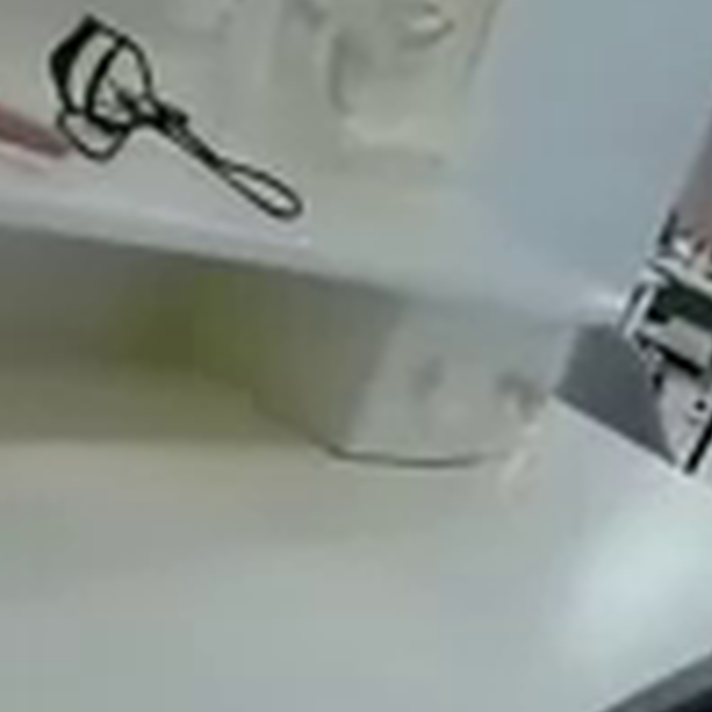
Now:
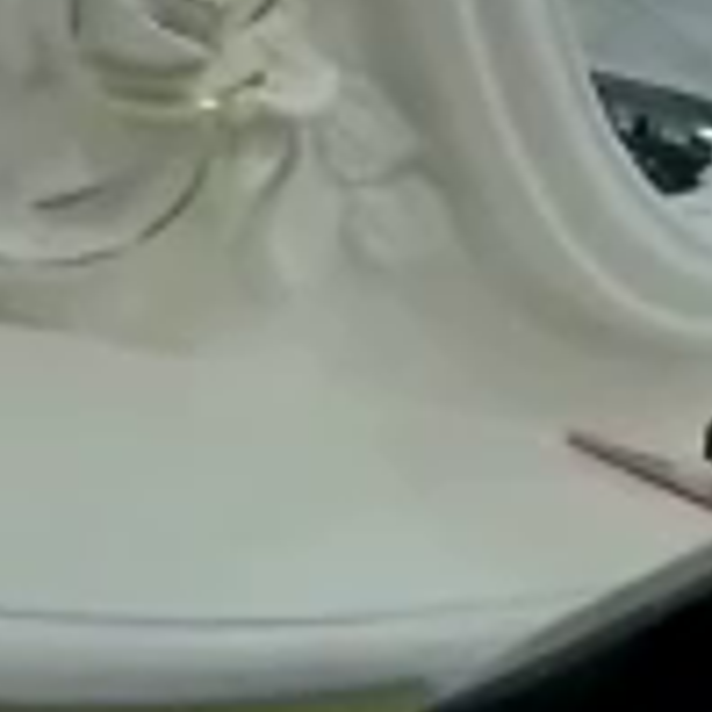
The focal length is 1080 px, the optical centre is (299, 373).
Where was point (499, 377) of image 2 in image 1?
out of view
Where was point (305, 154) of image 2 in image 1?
out of view
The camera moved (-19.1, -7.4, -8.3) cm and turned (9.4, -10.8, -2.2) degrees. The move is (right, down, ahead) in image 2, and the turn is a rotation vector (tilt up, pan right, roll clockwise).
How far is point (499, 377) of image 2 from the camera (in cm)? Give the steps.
In image 1: out of view, so can't triangulate
Depth ≈ 37.6 cm
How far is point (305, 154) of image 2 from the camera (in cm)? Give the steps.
In image 1: out of view, so can't triangulate
Depth ≈ 29.4 cm
